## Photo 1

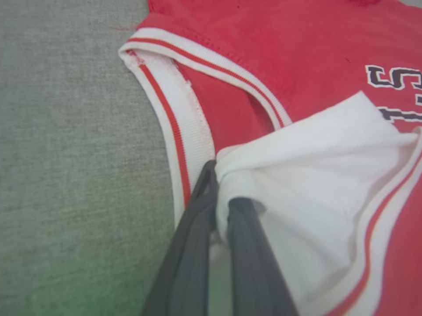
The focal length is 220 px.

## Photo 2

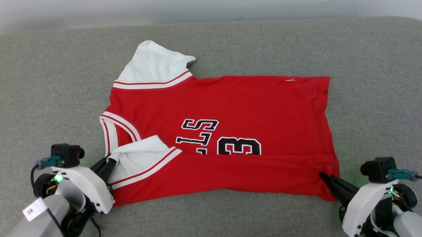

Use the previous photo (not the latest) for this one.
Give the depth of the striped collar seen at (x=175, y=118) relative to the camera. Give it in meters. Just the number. 0.107
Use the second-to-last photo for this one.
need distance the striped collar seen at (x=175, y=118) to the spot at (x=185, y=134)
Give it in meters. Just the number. 0.010
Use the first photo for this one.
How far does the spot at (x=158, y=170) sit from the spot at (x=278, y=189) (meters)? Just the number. 0.058
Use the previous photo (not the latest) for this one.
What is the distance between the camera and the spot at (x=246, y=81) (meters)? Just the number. 0.120
